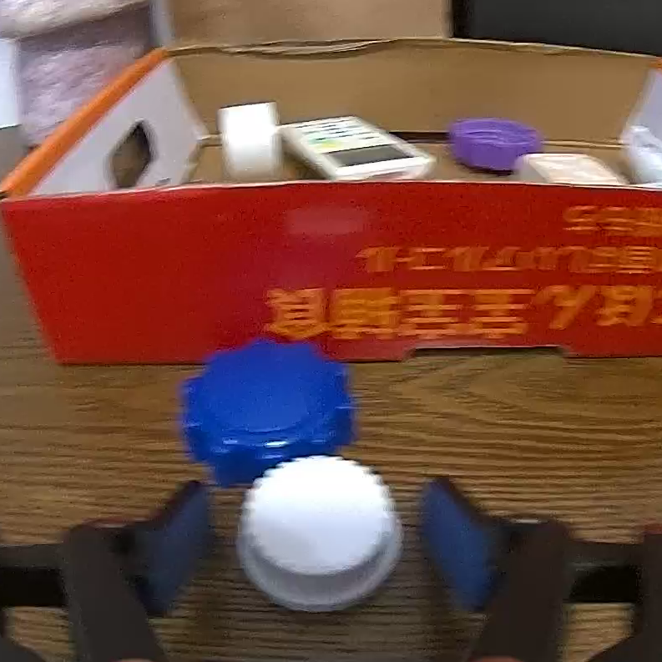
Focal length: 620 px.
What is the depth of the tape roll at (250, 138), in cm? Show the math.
Physical span ≈ 3.1 cm
Edge pixels: (221, 147), (280, 140)
Span in the image = √((280 − 221)² + (147 − 140)²) = 59 px
Distance from the camera = focal length × physical span / span in the image = 620 × 3.1 / 59 = 32.6 cm
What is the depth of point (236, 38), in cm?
41.7
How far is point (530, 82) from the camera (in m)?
0.362
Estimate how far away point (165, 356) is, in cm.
21.9
